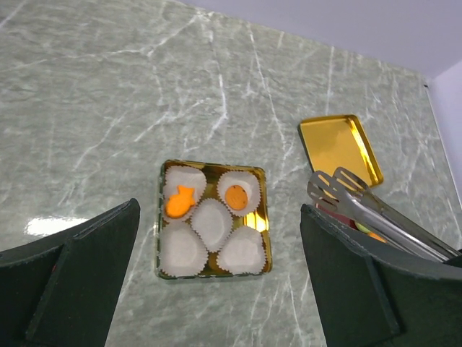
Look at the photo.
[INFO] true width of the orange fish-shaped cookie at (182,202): 3.3 cm.
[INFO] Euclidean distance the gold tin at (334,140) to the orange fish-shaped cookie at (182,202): 37.7 cm.
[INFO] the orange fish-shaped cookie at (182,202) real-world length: 5.7 cm.
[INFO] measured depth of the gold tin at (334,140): 62.5 cm.
